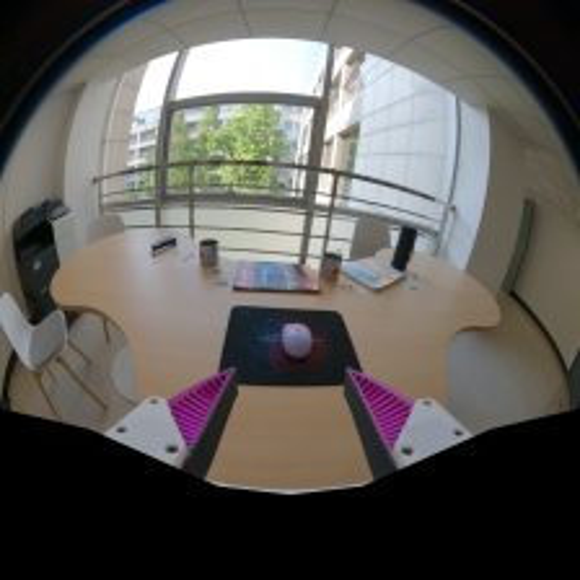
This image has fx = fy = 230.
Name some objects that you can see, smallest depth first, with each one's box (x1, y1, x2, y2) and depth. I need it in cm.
1. pink computer mouse: [282, 324, 313, 357]; 46.8 cm
2. black mouse pad: [220, 306, 362, 386]; 49.7 cm
3. mug: [199, 238, 218, 267]; 75.0 cm
4. colorful book: [233, 262, 321, 293]; 75.1 cm
5. mug: [318, 251, 342, 280]; 77.0 cm
6. open magazine: [342, 256, 407, 290]; 87.8 cm
7. black cylindrical bottle: [391, 225, 417, 272]; 92.9 cm
8. white chair: [350, 218, 391, 262]; 167.6 cm

